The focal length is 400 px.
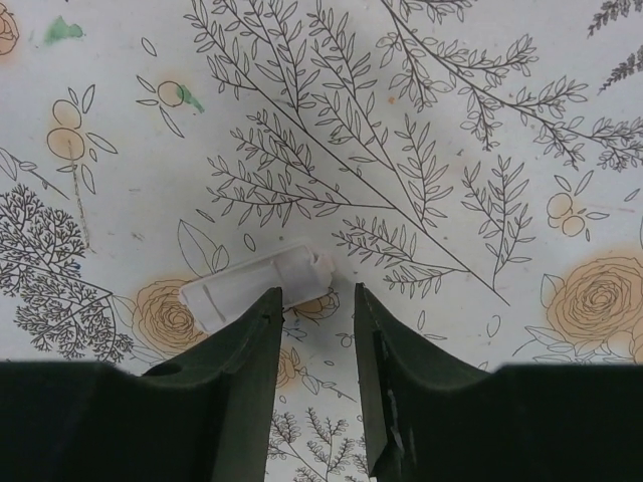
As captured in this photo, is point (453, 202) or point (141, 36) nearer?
point (141, 36)

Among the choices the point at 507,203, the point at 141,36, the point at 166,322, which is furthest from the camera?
the point at 166,322

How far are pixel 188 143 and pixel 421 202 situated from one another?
0.08 meters

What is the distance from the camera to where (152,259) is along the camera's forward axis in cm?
15.2

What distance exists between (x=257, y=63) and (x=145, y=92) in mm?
38

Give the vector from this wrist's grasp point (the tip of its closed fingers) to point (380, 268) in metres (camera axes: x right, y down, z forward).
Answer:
(0.024, -0.010, 0.003)

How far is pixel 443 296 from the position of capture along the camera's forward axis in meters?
0.16

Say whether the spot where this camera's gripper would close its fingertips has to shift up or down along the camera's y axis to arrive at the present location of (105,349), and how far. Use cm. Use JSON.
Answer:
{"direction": "down", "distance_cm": 2.6}

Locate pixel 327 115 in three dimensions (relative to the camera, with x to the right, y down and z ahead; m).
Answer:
(0.002, -0.043, 0.130)

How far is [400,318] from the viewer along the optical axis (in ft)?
0.53

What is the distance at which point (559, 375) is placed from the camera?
0.112 feet

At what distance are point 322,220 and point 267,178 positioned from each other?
25 mm

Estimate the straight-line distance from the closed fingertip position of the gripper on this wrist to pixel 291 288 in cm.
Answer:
1.3

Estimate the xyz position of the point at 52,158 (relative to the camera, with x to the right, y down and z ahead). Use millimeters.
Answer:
(-94, -31, 137)

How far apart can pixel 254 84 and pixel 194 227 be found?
56 mm

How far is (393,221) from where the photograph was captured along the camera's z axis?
0.475ft

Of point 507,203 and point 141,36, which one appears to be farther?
point 507,203

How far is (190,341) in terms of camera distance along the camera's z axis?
0.551ft

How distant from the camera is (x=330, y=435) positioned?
0.19 metres

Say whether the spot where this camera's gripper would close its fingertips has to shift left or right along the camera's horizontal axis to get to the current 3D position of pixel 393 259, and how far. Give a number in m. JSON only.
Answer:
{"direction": "right", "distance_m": 0.029}

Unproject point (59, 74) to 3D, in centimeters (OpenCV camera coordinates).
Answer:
(-8.4, -5.5, 12.6)

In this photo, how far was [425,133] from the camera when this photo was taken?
13.2 cm

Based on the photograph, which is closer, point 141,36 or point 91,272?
point 141,36

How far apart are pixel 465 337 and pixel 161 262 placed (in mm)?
128

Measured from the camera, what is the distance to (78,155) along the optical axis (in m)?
0.14

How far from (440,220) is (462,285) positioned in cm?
3.0

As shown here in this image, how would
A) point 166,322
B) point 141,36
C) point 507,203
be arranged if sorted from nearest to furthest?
1. point 141,36
2. point 507,203
3. point 166,322
